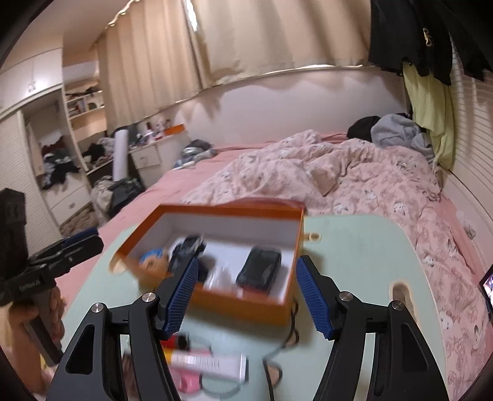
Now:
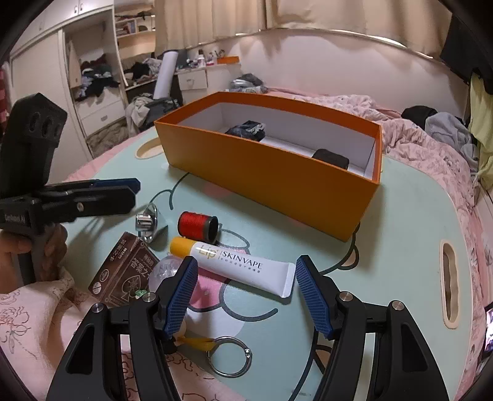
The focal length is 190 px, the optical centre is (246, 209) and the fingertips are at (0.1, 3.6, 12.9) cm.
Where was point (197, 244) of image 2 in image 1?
[174, 352]
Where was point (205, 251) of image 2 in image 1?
[181, 359]
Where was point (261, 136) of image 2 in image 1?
[202, 248]
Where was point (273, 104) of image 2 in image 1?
[209, 211]
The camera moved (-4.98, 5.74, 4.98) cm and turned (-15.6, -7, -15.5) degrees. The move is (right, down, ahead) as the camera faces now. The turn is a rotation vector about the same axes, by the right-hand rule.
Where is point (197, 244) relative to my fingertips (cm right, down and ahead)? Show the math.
Match in image 1: (174, 352)
Lens distortion: too large to triangulate
Depth by eye ≈ 13.6 cm
Right of the camera = (x − centre x) × depth ÷ focal length = (197 − 246) × 13.6 ÷ 190 = -3.5 cm
Down from the camera = (y − centre y) × depth ÷ focal length = (244 − 209) × 13.6 ÷ 190 = 2.5 cm
From the fingertips = (right, down, depth) − fingertips = (-3.5, 2.5, 13.6) − (0.1, 3.6, 12.9) = (-3.6, -1.1, 0.7) cm
Between the fingers? maybe
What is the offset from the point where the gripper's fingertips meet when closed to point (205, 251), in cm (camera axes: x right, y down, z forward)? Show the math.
Match in image 1: (181, 359)
Lens distortion: too large to triangulate
Depth by eye ≈ 13.1 cm
Right of the camera = (x − centre x) × depth ÷ focal length = (205 − 246) × 13.1 ÷ 190 = -2.8 cm
Down from the camera = (y − centre y) × depth ÷ focal length = (251 − 209) × 13.1 ÷ 190 = 2.9 cm
From the fingertips = (right, down, depth) − fingertips = (-2.8, 2.9, 13.1) − (0.1, 3.6, 12.9) = (-2.9, -0.7, 0.2) cm
Between the fingers? maybe
